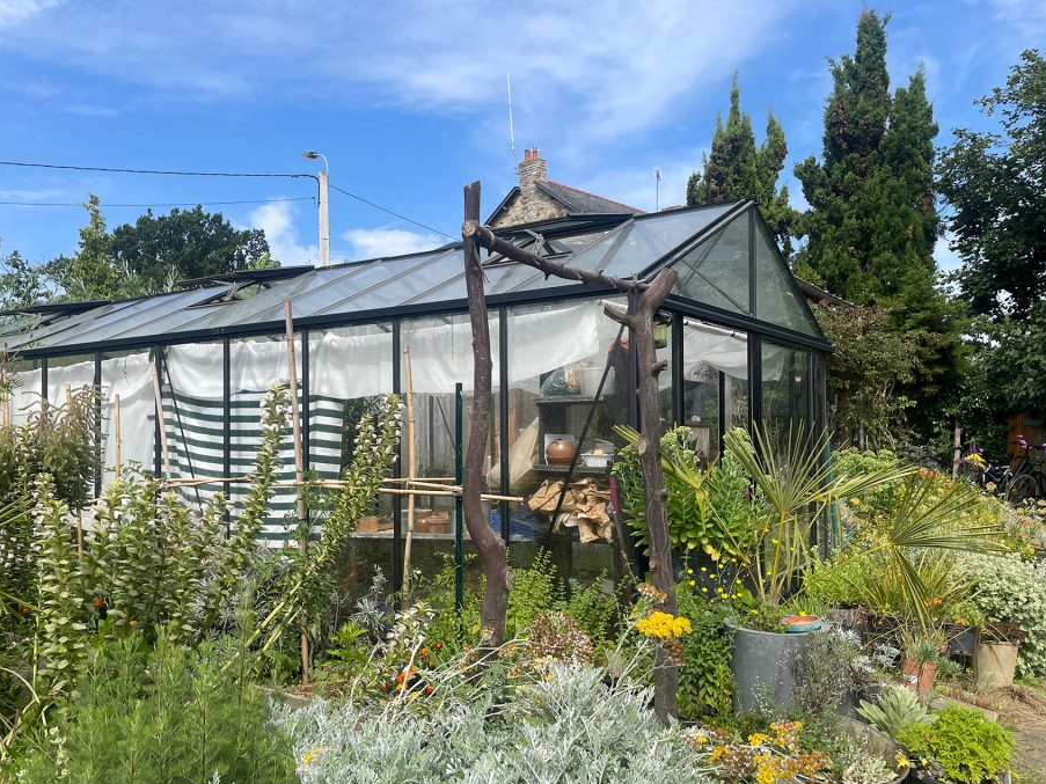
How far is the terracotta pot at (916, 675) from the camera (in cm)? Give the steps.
Edge pixels: (900, 668), (937, 668)
Real size ≈ 18.8 cm
Apparent size = 937 - 900 = 37 px
Focal length ≈ 800 px
Distance = focal length * real size / apparent size = 800 * 18.8 / 37 = 406.5 cm
